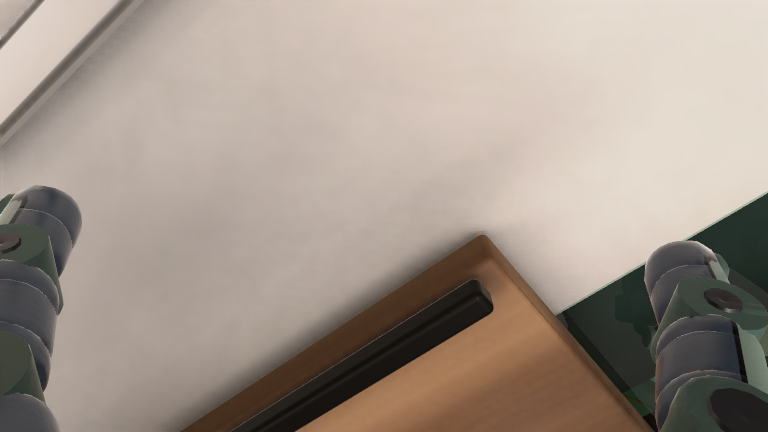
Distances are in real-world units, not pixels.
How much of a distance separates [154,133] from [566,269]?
11.6 cm

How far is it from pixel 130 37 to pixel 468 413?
5.30 inches

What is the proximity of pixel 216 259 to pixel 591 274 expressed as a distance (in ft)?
0.347

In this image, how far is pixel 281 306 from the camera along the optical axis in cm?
17.1

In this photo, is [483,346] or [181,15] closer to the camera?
[181,15]

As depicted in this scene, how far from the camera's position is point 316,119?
143mm

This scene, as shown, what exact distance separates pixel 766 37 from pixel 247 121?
123 mm

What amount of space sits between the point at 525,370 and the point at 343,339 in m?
0.052

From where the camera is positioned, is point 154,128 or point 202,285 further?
point 202,285

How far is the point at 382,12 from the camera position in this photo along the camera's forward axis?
0.131 m

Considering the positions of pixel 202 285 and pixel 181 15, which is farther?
pixel 202 285

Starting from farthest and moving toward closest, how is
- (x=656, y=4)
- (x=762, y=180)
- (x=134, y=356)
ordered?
(x=134, y=356) > (x=762, y=180) > (x=656, y=4)

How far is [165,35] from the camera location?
0.437ft

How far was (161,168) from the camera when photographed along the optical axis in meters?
0.149

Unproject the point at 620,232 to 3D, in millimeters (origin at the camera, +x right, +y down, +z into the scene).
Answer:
(64, 4, 159)

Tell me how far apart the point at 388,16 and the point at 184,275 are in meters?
0.091

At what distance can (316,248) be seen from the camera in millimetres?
161

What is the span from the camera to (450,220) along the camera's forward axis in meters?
0.157

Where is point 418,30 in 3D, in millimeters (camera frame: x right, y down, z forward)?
(8, -42, 133)

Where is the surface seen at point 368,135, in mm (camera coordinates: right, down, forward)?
(-4, -20, 145)

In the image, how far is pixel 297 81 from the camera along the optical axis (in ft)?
0.454

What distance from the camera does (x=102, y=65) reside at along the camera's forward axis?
136 millimetres

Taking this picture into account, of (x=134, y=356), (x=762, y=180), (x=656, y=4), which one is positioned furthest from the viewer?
(x=134, y=356)
